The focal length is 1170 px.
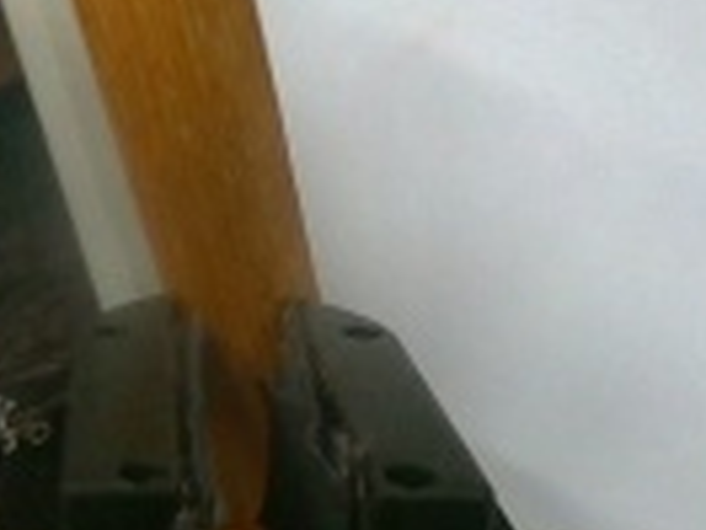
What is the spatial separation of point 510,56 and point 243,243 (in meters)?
0.086

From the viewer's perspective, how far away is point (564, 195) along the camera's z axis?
17.4cm

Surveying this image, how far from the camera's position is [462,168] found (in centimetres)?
17.4

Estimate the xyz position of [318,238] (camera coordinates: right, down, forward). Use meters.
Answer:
(-0.005, -0.004, 0.164)

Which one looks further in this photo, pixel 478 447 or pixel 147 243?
pixel 478 447

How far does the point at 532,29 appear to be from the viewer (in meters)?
0.190

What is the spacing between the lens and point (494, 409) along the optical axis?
15.4cm

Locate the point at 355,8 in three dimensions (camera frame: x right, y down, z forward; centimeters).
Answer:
(-0.1, -4.0, 18.8)

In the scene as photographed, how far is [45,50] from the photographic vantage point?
107mm

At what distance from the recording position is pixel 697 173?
178mm

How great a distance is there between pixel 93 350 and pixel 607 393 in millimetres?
82

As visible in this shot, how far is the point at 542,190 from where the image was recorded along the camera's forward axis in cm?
17.4

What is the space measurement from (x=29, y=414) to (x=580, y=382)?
3.01 inches

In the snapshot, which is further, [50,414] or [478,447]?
[478,447]

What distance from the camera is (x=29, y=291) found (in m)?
0.110

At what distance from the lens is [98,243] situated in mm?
113

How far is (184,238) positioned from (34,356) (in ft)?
0.062

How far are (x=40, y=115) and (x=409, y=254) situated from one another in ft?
0.221

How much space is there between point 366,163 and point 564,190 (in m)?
0.028

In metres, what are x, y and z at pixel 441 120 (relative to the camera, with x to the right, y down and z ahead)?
(0.012, -0.021, 0.178)
